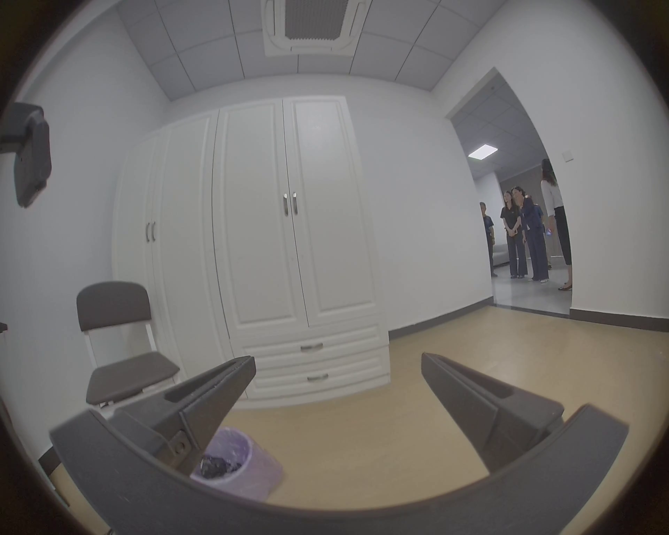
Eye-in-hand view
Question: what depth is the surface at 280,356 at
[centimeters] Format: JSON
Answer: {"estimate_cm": 81.3}

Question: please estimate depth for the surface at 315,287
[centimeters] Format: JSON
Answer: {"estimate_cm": 85.0}

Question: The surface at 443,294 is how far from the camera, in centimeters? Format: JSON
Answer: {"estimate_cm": 159.7}

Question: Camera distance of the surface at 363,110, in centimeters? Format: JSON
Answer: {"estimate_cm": 149.2}

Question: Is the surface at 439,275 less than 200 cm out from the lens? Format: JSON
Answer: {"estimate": true}

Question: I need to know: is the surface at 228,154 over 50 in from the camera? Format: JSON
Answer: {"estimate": false}

